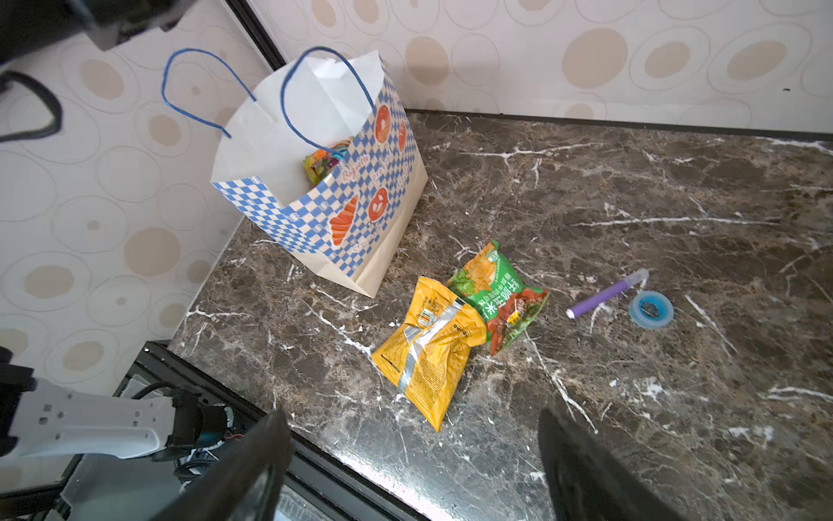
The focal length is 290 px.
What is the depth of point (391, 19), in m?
0.611
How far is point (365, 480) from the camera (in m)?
0.452
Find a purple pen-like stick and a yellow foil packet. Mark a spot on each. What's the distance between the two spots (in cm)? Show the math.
Purple pen-like stick: pixel (640, 275), depth ~ 45.0 cm
Yellow foil packet: pixel (421, 359), depth ~ 43.4 cm
Difference in the image plane ~ 35.8 cm
Depth difference = 45.0 - 43.4 = 1.6 cm
Distance = sqrt(difference in the image plane**2 + depth difference**2) = sqrt(35.8**2 + 1.6**2) = 35.8 cm
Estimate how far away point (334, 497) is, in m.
0.453
